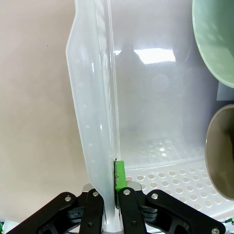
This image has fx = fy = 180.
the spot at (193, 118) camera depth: 17.7 cm
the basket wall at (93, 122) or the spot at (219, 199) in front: the basket wall at (93, 122)
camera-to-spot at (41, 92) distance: 16.0 cm
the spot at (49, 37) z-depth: 13.8 cm
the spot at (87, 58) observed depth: 6.8 cm
